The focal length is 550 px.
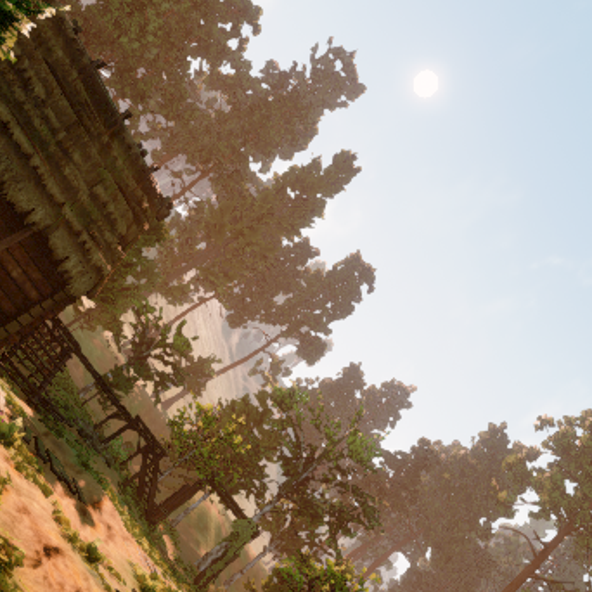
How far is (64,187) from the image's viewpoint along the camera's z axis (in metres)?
16.8

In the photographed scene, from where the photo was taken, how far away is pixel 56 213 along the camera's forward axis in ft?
52.8

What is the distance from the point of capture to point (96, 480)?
15.2 metres

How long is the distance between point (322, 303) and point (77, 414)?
4517cm

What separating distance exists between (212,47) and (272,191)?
14612mm

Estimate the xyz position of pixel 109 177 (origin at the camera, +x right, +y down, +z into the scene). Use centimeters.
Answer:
(-593, -369, 1860)

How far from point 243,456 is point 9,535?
98.1 ft

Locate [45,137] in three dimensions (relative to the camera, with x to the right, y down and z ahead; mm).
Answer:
(-6956, -4314, 16411)

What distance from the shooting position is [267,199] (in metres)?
58.0

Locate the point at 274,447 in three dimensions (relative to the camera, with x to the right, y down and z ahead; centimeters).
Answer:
(-167, 1224, 4325)

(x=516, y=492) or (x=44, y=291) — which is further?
(x=516, y=492)

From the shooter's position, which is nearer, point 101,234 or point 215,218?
point 101,234

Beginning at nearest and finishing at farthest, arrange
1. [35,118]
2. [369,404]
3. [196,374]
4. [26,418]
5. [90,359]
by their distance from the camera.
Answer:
[26,418] → [35,118] → [90,359] → [196,374] → [369,404]

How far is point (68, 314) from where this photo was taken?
46843 millimetres

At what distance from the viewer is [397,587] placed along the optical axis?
64815 mm

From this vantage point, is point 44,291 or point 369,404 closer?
point 44,291

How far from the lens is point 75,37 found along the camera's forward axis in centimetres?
1876

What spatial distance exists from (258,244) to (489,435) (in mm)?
39932

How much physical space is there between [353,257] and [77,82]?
2021 inches

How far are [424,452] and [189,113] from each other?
44.4m

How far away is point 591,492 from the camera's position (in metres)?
51.4

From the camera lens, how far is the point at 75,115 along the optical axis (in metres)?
17.8

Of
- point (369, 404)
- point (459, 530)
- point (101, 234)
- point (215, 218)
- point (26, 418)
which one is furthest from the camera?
point (369, 404)
